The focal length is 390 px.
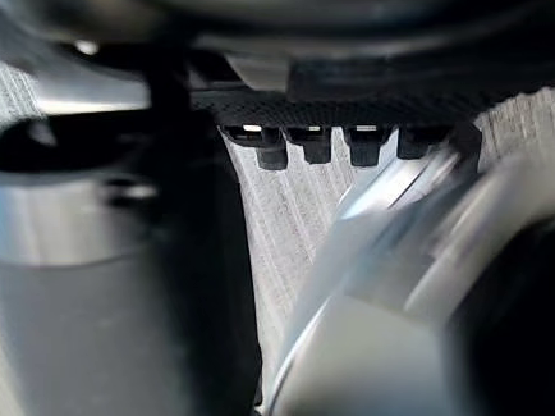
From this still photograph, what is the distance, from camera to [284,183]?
678 mm

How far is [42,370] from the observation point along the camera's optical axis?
0.049 m

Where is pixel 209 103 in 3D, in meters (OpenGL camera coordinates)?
(-0.011, 0.018, -0.070)

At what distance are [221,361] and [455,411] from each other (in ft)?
0.127

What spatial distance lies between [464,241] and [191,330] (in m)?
0.094

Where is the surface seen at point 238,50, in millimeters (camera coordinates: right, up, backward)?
(-5, 20, -52)

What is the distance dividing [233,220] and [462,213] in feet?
0.355

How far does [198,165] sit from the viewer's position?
0.051m

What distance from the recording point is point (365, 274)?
112 mm

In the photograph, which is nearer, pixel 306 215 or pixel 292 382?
pixel 292 382

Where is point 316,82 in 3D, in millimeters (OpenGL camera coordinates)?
(6, 18, -59)

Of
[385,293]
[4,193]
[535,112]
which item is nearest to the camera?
[4,193]

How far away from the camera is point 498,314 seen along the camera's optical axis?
9.2 cm

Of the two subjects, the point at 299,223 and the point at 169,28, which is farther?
the point at 299,223

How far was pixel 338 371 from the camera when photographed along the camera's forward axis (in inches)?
2.98

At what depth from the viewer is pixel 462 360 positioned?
0.223 feet

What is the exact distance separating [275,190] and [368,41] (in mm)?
638

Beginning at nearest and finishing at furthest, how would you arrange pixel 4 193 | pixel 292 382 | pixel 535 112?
pixel 4 193, pixel 292 382, pixel 535 112

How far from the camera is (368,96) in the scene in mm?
62

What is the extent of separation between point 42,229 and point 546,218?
0.417 feet

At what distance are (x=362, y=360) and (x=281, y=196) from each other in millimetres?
611

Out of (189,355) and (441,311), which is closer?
(189,355)

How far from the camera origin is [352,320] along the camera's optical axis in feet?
0.292
